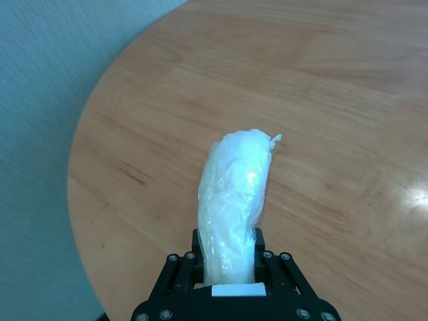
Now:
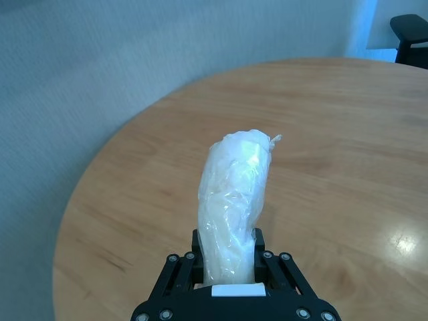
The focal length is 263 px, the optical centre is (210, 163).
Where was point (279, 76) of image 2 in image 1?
out of view
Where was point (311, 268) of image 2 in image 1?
[371, 196]
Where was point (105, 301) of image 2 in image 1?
[124, 214]
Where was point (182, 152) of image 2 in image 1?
[212, 61]
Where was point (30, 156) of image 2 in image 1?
[38, 57]
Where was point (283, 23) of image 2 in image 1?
out of view
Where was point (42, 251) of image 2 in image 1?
[60, 166]
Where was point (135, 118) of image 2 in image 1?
[157, 21]
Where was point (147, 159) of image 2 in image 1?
[171, 67]
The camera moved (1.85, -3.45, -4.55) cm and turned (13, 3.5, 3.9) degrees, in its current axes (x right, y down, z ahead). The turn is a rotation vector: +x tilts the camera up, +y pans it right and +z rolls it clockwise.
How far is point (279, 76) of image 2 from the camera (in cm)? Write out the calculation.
Same point in image 1: out of view, so can't triangulate
Depth by eye ≈ 49.3 cm
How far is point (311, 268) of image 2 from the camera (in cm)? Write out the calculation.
Same point in image 1: (371, 196)
Lens distortion: small
Corrected for the turn = (371, 196) rotated by (-13, -3.5, -3.9) degrees = (361, 246)
Shift in x = 361 - 311 = 50 px
Pixels from centre = 361 - 210 = 151 px
Depth = (focal length × move right - pixels from centre × move ahead) / shift = (263 × 1.85 - 151 × (-4.55)) / 50 = (486.55 - (-687.05)) / 50 = 1173.6 / 50 = 23.5 cm
